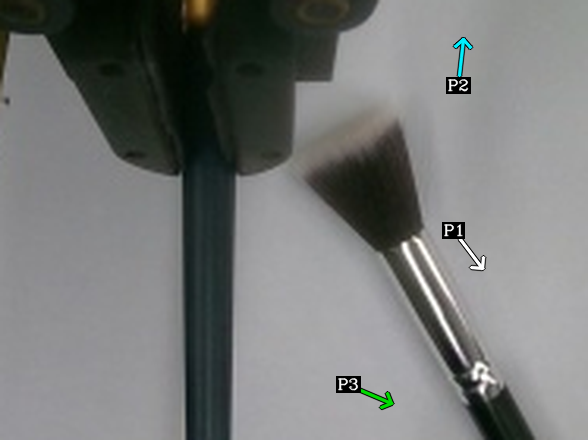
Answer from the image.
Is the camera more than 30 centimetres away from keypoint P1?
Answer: No.
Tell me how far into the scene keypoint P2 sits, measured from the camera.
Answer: About 16.6 centimetres.
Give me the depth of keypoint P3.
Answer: About 19.0 centimetres.
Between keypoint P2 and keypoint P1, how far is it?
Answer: About 5.9 centimetres.
